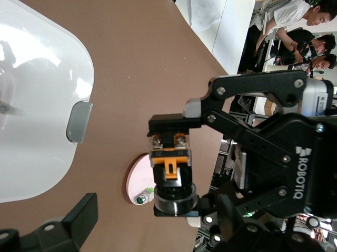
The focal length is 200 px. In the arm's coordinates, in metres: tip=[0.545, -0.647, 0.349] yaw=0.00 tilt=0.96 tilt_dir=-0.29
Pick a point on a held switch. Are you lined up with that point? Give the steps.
Held switch: at (171, 168)
Going straight down, the gripper lands at: (43, 149)
Offset right in the image ≈ 0.021 m
Offset up in the image ≈ 0.024 m, ignoring height (the point only appears below the landing spot because of the viewpoint)
Image right, in the arm's axes = (cos(yaw), sin(yaw)) = (cos(0.00), sin(0.00)) = (1.000, 0.000)
Image up, in the arm's axes = (-sin(yaw), cos(yaw)) = (0.000, 1.000)
Move = offset right * image right + offset up * image up = 0.021 * (1.000, 0.000) + 0.024 * (0.000, 1.000) = (0.021, 0.024) m
Target = tip + move = (0.545, -0.647) + (0.021, 0.024) = (0.566, -0.623) m
Distance to move = sqrt(0.021^2 + 0.024^2) = 0.032 m
Lined up (within 0.02 m)? 0.032 >= 0.02, so no
